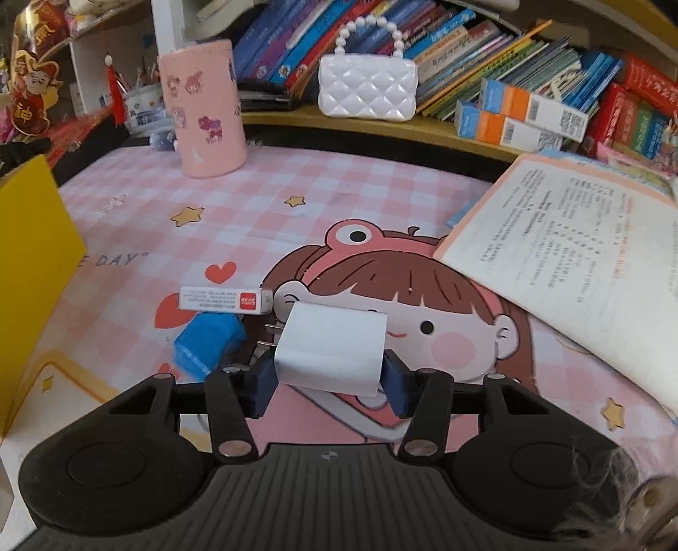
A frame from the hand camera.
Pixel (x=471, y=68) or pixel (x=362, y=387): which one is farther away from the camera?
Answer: pixel (x=471, y=68)
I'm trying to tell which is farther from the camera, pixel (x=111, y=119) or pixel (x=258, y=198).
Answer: pixel (x=111, y=119)
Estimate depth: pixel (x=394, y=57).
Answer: 31.7 centimetres
